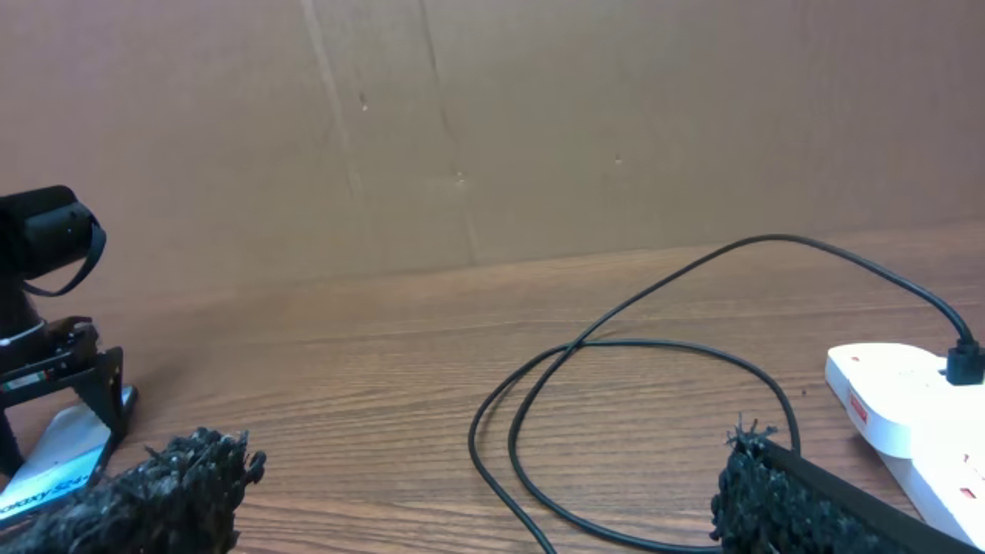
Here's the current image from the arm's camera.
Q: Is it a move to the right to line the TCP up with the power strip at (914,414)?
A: yes
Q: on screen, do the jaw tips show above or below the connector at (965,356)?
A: below
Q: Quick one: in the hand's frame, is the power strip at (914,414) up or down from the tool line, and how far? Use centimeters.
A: down: 10.1 centimeters
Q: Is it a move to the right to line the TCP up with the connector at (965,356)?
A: yes
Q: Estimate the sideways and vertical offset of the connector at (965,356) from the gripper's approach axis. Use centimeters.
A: right: 24.0 centimeters, then down: 7.0 centimeters
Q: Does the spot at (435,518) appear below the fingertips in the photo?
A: yes
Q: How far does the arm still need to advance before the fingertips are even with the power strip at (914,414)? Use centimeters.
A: 13.3 centimeters
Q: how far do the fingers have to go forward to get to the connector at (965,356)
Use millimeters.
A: 140 millimeters
